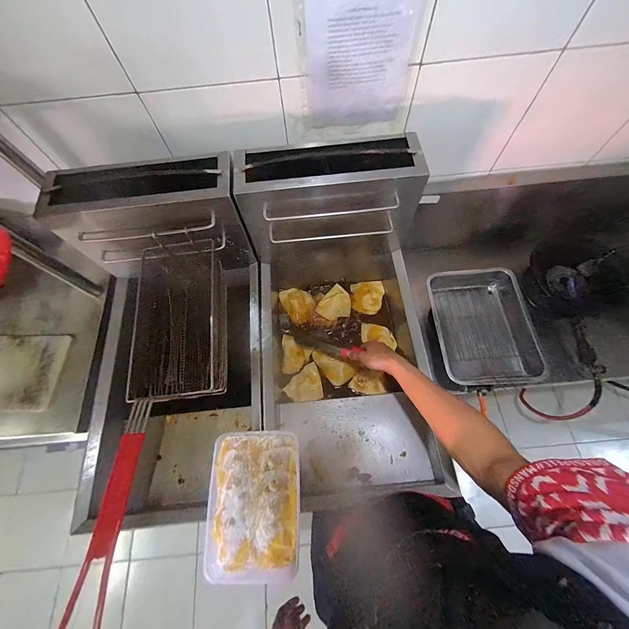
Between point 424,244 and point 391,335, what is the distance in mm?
483

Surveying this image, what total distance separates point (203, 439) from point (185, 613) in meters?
1.063

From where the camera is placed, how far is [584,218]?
0.947 meters

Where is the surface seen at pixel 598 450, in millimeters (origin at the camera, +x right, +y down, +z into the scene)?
(1349, 648, 1370)

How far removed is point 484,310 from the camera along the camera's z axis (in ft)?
2.870

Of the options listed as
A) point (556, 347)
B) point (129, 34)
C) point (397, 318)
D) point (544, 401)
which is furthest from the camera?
point (544, 401)

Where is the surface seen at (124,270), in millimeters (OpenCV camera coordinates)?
(-537, -123, 814)

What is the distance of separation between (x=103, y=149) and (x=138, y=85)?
21.1 cm

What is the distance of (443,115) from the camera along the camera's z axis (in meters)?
0.892

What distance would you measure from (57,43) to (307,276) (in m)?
0.732

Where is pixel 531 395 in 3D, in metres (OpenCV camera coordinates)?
(1.094, 0.410, 1.450)

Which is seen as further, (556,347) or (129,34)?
(556,347)

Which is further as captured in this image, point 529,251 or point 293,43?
point 529,251

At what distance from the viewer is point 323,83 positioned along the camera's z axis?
616 mm

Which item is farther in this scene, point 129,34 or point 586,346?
point 586,346

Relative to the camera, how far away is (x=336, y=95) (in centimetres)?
63.9

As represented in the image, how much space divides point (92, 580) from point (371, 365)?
152.6 centimetres

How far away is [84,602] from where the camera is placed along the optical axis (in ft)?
3.810

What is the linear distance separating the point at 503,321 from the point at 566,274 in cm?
36.9

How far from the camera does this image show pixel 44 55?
556mm

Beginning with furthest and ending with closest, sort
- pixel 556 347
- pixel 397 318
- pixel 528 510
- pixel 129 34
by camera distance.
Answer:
pixel 556 347 > pixel 397 318 > pixel 129 34 > pixel 528 510

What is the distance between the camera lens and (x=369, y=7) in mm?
513

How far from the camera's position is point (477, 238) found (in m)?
1.101
